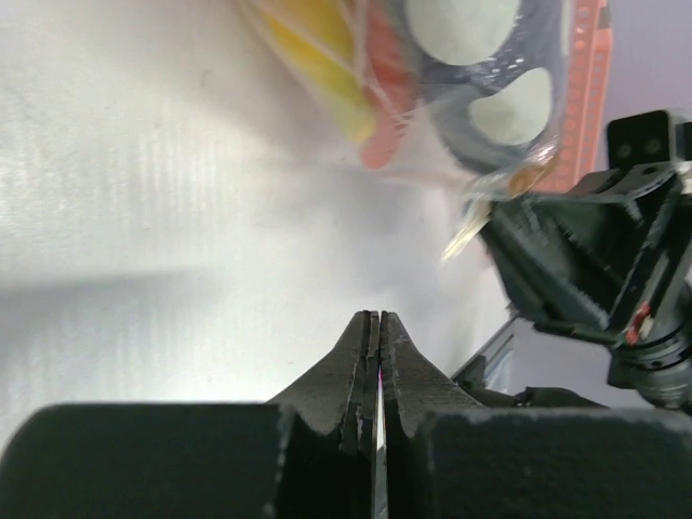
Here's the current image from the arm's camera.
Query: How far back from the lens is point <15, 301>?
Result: 13.2cm.
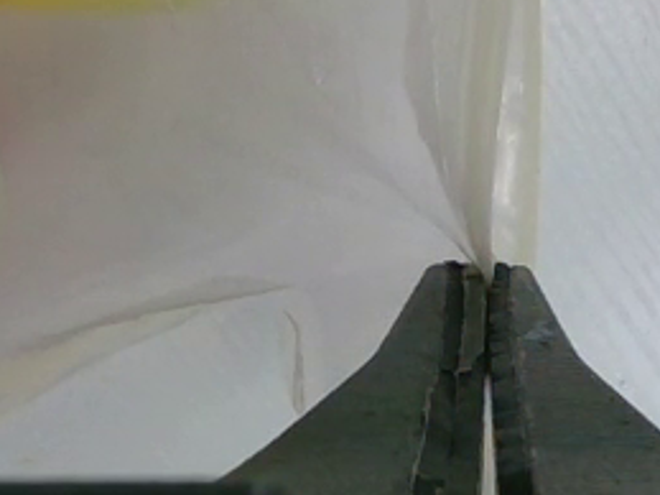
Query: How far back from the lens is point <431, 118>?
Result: 32.5cm.
